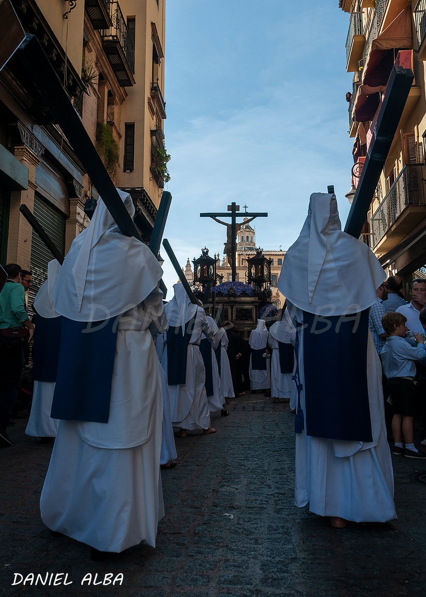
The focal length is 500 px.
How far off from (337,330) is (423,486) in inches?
72.1

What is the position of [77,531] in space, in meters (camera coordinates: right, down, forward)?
(-0.79, 1.36, 2.95)

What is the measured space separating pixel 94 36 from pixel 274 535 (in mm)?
14923

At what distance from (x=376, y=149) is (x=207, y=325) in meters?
4.78

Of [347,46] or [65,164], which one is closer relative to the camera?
[65,164]

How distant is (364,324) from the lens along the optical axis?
3.54 meters

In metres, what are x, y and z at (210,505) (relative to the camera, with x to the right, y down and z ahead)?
(-0.02, 1.56, 3.81)

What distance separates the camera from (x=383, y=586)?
2459mm

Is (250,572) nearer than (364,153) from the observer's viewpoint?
Yes

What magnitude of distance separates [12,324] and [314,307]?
4.00 metres

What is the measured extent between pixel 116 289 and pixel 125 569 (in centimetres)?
158

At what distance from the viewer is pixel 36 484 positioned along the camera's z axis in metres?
4.31

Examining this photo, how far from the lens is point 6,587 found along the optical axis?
2.47m

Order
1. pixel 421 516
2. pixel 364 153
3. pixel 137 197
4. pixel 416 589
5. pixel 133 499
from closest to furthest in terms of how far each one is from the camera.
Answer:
pixel 416 589 → pixel 133 499 → pixel 421 516 → pixel 137 197 → pixel 364 153

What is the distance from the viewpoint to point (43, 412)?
614 cm

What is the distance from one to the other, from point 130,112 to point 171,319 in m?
13.7

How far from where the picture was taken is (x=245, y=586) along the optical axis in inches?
97.7

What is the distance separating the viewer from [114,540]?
2.75 meters

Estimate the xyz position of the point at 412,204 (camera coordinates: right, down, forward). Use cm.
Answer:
(533, -252, 1348)

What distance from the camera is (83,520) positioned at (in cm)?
293

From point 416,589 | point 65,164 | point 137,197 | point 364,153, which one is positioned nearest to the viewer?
point 416,589

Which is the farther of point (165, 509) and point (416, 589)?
point (165, 509)

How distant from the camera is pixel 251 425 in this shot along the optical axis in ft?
26.1
